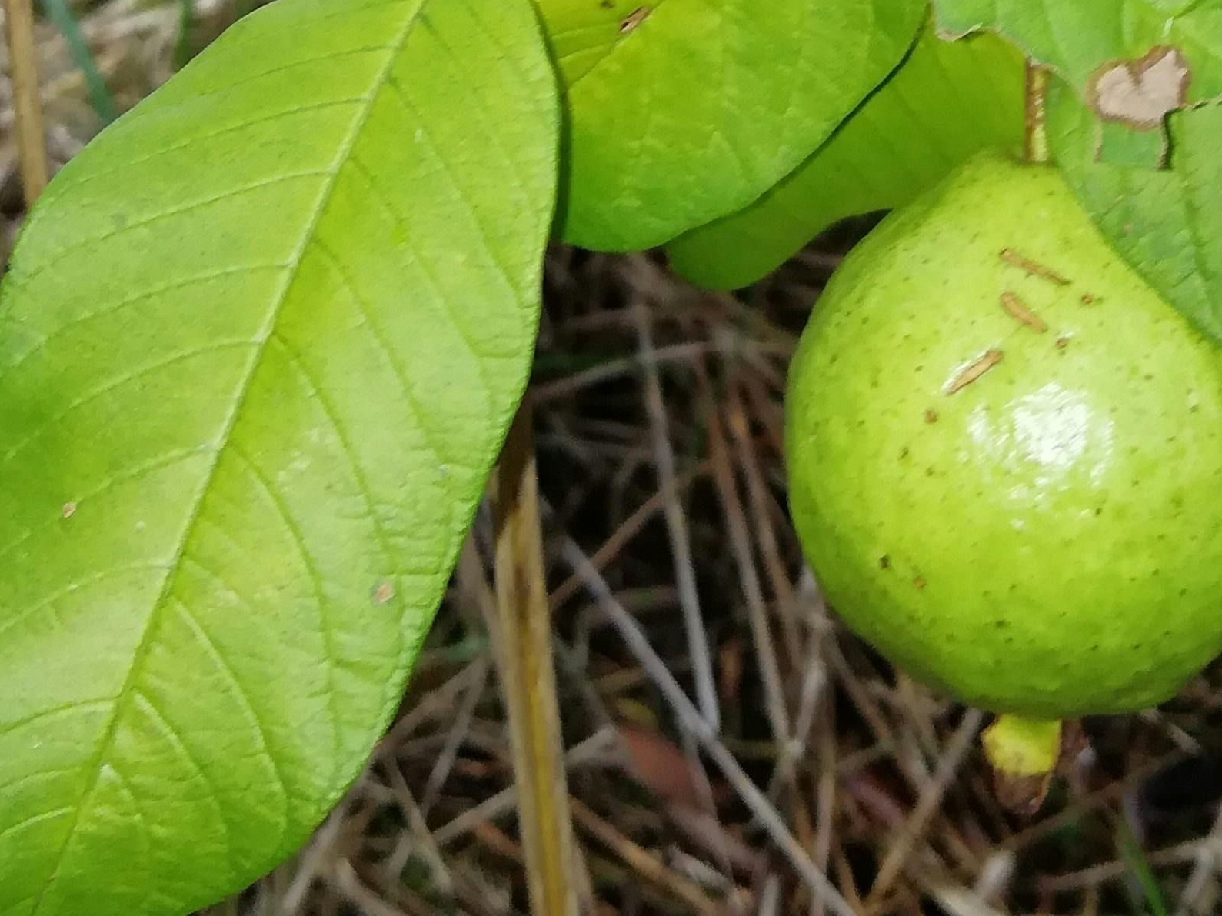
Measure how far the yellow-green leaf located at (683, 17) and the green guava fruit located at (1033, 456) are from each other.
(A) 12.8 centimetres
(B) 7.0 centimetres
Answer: (B)
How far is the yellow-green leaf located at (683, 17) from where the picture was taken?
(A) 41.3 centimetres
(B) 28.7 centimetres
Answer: (B)
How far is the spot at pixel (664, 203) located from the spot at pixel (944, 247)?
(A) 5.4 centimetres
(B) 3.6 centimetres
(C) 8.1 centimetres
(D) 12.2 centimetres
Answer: (B)
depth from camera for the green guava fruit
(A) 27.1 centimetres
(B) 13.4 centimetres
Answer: (A)
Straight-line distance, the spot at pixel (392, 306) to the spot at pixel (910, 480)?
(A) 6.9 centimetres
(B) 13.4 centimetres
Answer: (A)
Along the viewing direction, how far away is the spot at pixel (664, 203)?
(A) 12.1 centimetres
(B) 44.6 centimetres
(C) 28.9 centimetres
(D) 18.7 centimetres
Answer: (C)
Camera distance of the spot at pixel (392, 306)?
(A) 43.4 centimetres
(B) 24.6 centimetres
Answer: (B)
